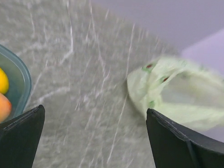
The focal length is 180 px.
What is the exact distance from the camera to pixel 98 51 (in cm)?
63.9

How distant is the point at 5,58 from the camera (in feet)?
1.181

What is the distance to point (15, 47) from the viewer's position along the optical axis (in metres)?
0.455

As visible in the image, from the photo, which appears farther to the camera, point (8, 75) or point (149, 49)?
point (149, 49)

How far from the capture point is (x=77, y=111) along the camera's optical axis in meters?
0.505

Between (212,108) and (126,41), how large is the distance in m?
0.410

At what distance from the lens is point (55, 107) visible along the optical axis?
0.468 meters

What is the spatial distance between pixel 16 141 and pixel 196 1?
33.45 inches

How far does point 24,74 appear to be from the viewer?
0.366 metres

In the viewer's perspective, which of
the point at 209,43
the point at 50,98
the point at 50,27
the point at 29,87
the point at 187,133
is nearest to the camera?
the point at 187,133

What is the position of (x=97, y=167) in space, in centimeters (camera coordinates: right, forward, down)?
(-4.1, 48.4, 23.3)

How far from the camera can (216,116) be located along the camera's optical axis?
545 mm

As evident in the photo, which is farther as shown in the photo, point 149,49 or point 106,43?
point 149,49

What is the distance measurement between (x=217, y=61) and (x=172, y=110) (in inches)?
19.81

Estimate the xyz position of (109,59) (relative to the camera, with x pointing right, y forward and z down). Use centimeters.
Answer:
(-1.1, 65.9, -8.8)

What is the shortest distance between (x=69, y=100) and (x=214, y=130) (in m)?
0.701

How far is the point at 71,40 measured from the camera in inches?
22.87
